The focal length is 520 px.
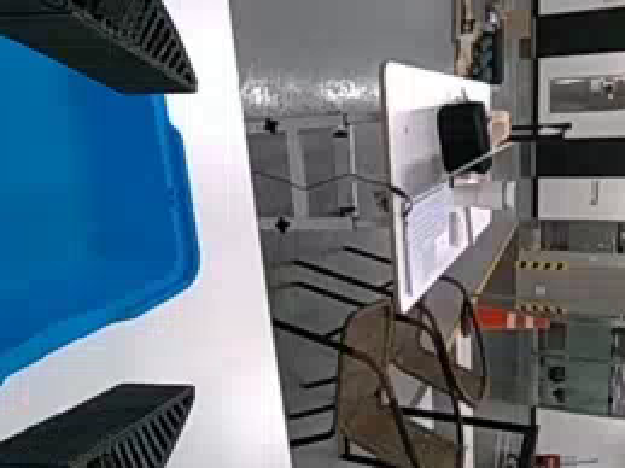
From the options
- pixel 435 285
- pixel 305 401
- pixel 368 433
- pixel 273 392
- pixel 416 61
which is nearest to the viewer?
pixel 273 392

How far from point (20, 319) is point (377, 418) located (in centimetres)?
163.2

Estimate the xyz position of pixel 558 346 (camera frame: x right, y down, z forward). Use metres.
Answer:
(4.619, 2.117, 9.240)

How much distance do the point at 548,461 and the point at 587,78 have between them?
8154 mm

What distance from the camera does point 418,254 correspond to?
1.323 metres

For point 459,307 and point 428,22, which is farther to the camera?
point 459,307

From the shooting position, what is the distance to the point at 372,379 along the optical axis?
1.861m

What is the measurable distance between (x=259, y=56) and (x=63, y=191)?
174.5cm

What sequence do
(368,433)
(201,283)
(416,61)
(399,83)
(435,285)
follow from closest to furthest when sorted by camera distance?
(201,283)
(399,83)
(368,433)
(416,61)
(435,285)

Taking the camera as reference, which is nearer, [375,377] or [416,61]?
[375,377]

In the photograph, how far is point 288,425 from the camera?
2143mm

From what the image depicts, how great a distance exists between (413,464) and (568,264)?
7.269 metres

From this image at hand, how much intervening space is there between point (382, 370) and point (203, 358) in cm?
100.7

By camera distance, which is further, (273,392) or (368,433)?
(368,433)

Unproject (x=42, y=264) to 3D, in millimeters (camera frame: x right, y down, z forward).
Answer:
(-190, 22, 401)

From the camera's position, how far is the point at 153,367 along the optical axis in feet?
1.625

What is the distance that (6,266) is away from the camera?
379 mm

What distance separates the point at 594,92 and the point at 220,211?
31.012 ft

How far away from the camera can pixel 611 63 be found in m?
8.009

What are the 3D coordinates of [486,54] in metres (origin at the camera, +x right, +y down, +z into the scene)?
(1.788, -1.856, 5.184)

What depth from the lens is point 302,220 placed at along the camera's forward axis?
1.435m

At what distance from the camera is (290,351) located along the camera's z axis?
216.1cm

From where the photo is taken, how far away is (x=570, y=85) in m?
8.465
